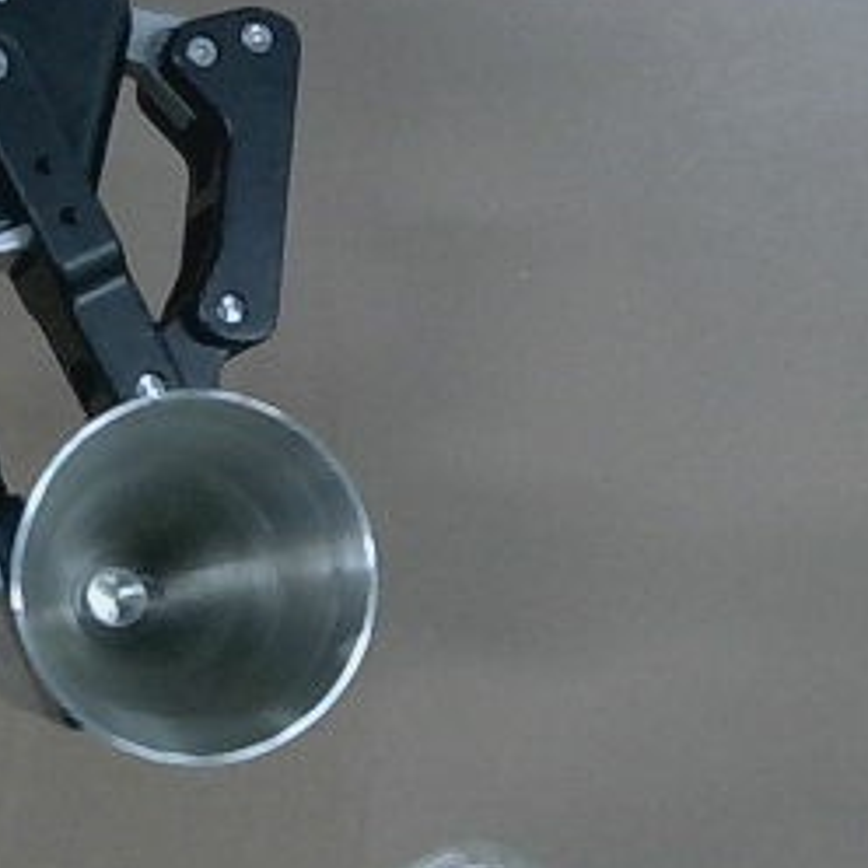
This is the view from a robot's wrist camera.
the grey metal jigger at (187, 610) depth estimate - 22.5 cm
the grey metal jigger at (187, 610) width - 4.6 cm
